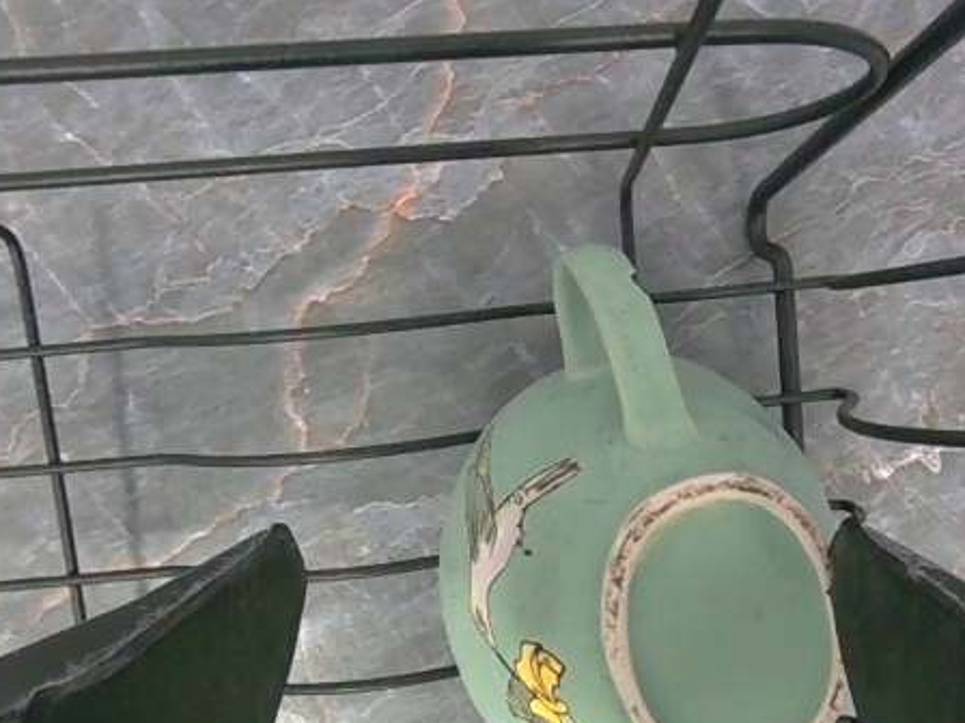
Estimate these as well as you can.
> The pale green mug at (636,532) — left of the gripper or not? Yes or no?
no
